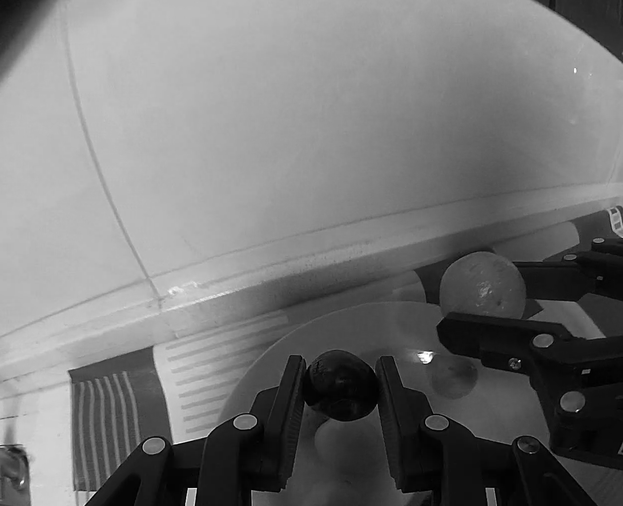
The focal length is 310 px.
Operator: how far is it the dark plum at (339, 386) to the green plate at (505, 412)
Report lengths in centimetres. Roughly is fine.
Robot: 13
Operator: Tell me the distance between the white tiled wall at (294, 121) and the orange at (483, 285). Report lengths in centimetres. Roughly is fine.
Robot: 12
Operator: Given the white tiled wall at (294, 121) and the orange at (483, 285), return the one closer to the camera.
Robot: orange
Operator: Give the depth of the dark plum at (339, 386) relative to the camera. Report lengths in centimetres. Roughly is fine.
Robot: 9
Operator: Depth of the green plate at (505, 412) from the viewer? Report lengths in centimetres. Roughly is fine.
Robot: 14
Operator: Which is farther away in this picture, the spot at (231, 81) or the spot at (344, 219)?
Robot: spot at (344, 219)
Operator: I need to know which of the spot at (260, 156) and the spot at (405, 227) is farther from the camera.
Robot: spot at (405, 227)
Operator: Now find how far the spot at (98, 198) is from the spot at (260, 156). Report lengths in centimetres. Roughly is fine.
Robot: 10
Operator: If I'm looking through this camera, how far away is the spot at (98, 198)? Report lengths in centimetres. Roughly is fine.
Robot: 14
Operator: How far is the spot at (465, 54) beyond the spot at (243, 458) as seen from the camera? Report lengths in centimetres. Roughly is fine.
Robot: 9
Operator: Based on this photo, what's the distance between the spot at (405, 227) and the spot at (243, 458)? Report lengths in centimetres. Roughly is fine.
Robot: 20
